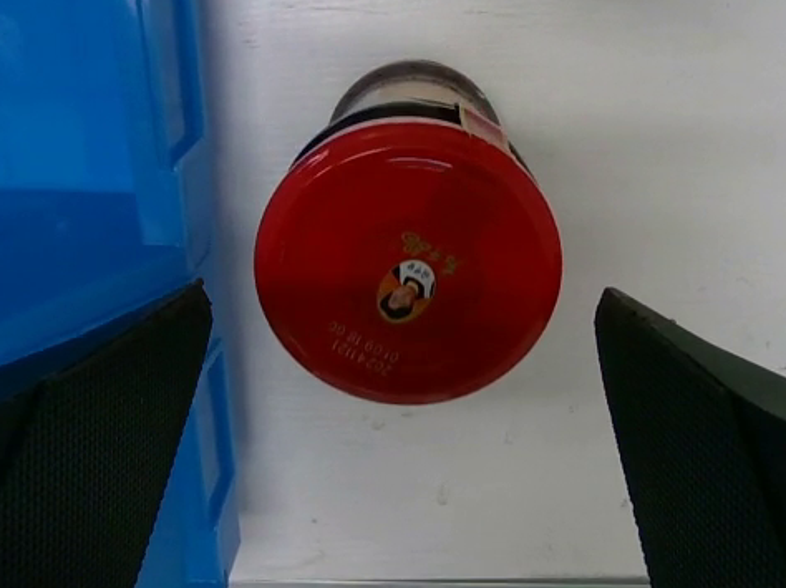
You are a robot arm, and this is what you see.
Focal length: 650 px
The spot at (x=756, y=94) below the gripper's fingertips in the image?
no
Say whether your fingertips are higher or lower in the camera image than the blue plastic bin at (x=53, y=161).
lower
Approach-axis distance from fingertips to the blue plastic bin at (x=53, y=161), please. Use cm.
10 cm
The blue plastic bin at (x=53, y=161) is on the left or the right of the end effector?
left
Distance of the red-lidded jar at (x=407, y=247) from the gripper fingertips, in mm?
20 mm
